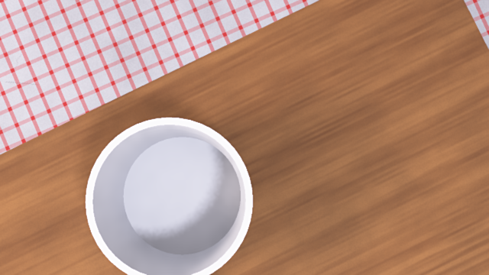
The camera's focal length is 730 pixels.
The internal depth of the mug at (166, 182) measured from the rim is 7.9 cm.
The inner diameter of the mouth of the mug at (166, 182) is 8.1 cm.
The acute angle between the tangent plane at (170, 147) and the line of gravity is 90 degrees.
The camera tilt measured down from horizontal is 87 degrees.
